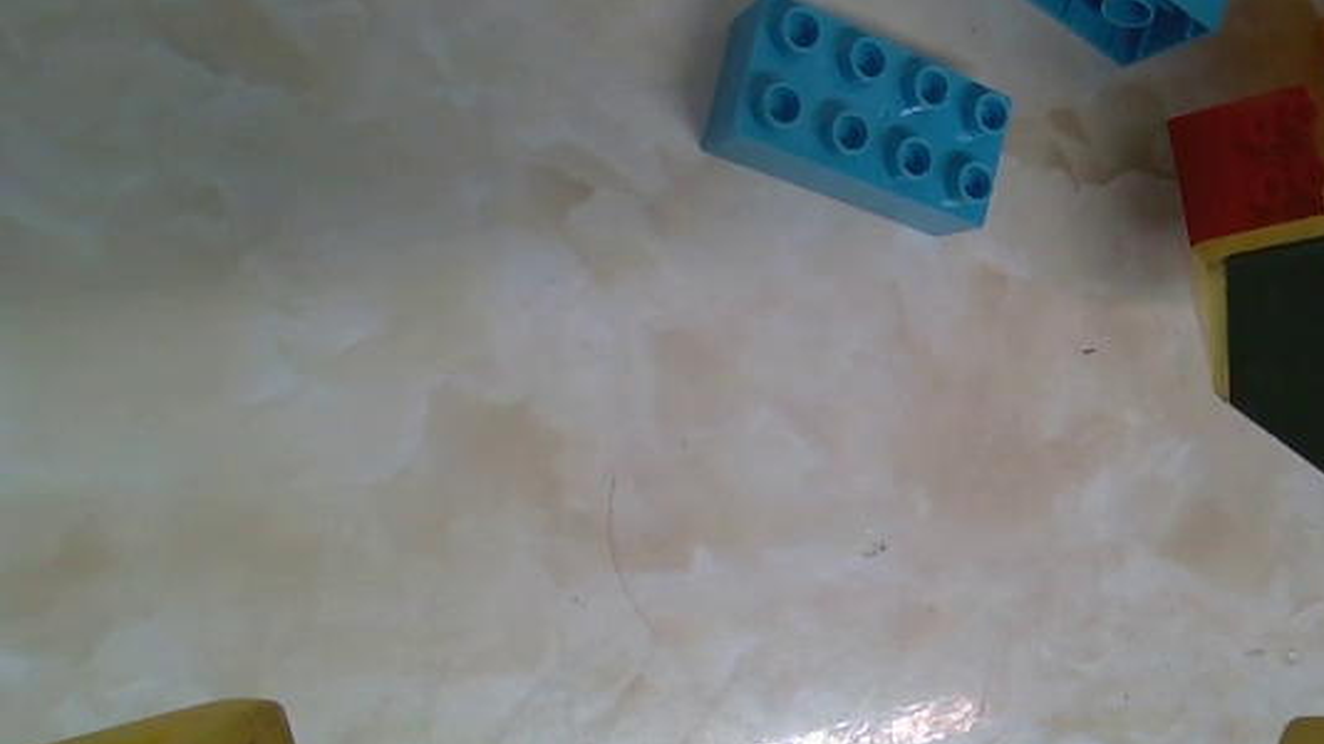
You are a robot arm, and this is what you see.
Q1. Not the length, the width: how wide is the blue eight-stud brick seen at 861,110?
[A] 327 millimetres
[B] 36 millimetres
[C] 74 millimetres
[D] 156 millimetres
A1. [B]

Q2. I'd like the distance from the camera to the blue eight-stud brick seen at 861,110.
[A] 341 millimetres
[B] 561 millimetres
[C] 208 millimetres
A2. [C]

